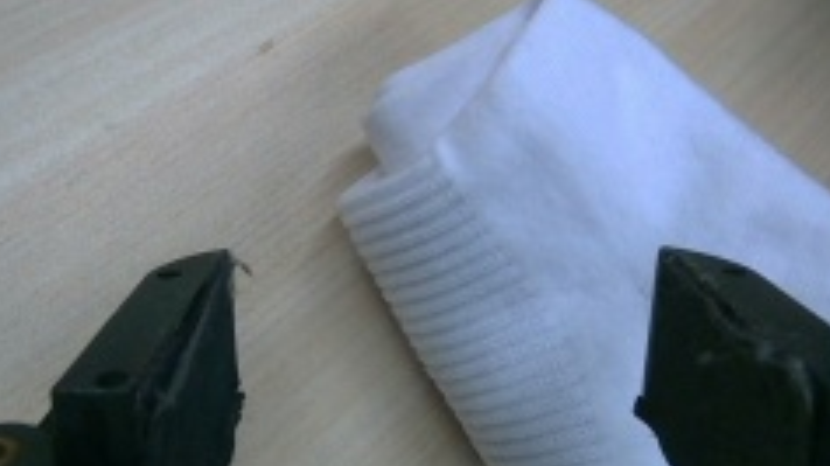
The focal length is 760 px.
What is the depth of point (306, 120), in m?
0.166
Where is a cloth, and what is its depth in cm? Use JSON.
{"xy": [569, 162], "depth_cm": 13.6}
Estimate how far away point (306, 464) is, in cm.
15.1
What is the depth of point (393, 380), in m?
0.161
